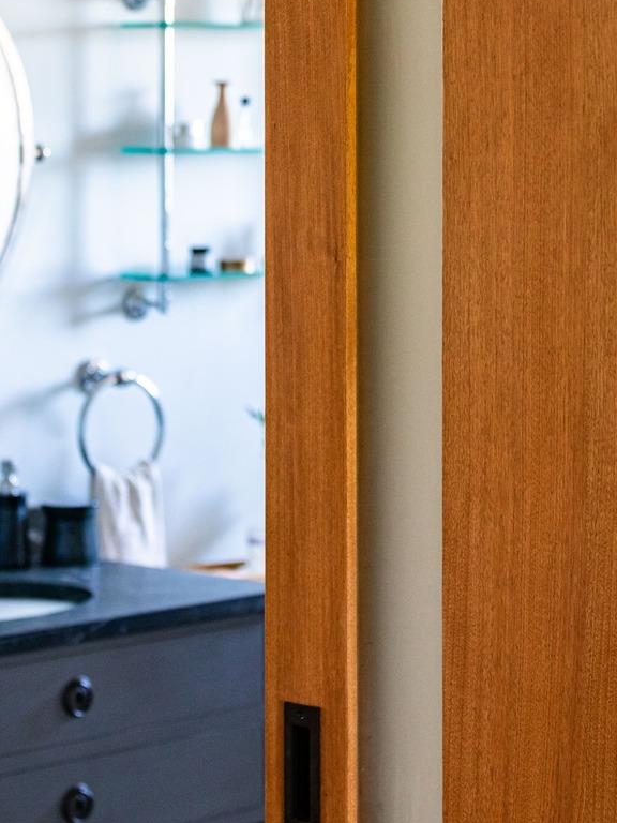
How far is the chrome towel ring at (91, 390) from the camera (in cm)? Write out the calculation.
Opposite edges: (91, 362), (91, 475)
Actual size ≈ 23.4 cm
Size in pixels = 475 - 362 = 113 px
Focal length ≈ 1550 px
Depth = focal length * actual size / size in pixels = 1550 * 23.4 / 113 = 321.0 cm
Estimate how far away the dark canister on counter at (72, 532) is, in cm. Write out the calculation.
Opposite edges: (68, 505), (68, 568)
Actual size ≈ 11.7 cm
Size in pixels = 568 - 505 = 63 px
Depth = focal length * actual size / size in pixels = 1550 * 11.7 / 63 = 287.9 cm
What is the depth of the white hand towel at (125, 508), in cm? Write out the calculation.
Opposite edges: (141, 462), (150, 568)
Actual size ≈ 21.7 cm
Size in pixels = sqrt((150 - 141)^2 + (568 - 462)^2) = 106 px
Depth = focal length * actual size / size in pixels = 1550 * 21.7 / 106 = 317.3 cm
